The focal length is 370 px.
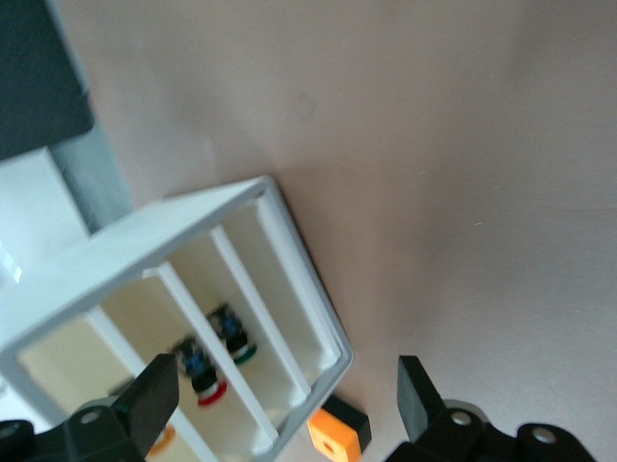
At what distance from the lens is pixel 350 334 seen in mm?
505

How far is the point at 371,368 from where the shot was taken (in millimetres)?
514

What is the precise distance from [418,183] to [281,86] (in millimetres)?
161

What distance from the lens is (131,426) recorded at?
0.114 metres

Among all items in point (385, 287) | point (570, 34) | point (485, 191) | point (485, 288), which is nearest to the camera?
point (570, 34)

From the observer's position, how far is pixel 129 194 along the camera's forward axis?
782mm

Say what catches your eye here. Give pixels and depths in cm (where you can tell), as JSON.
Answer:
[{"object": "drawer", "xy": [78, 386]}, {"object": "green-capped button", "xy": [236, 339], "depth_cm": 52.1}, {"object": "red-capped", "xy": [203, 376], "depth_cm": 43.6}, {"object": "orange cube", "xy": [333, 440], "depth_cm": 58.1}]

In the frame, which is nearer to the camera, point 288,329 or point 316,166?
point 316,166

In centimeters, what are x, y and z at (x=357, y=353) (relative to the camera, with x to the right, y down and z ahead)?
(6.4, 16.5, 51.9)

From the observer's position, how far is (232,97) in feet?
1.348

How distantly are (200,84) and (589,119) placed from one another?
383mm

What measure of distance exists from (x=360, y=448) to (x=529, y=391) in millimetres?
336

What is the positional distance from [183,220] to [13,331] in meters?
0.172

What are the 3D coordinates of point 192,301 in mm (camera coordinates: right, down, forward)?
(-116, 65, 364)

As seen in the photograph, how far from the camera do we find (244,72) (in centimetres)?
38.0

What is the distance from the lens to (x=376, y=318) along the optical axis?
449 mm

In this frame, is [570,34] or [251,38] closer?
[570,34]

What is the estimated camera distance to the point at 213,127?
1.519 feet
